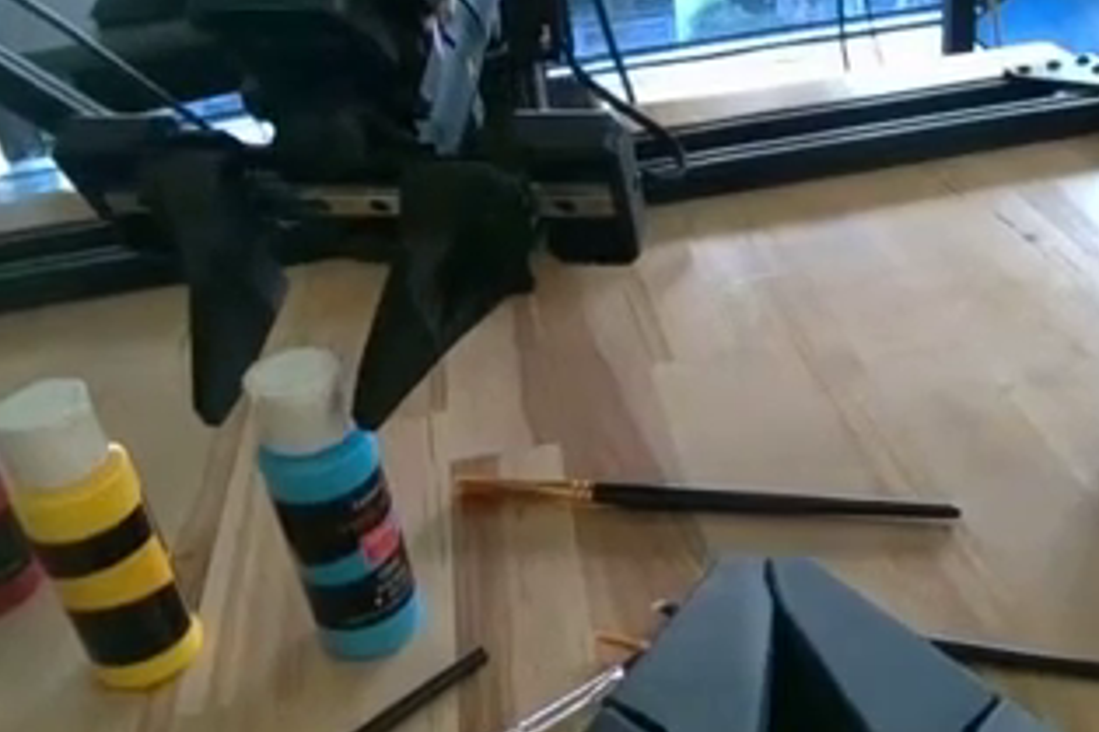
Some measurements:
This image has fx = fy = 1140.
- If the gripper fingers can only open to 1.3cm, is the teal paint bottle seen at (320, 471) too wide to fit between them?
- yep
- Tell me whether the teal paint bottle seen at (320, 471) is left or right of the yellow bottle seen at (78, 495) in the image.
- right
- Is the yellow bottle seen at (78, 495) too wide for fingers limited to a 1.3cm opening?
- yep
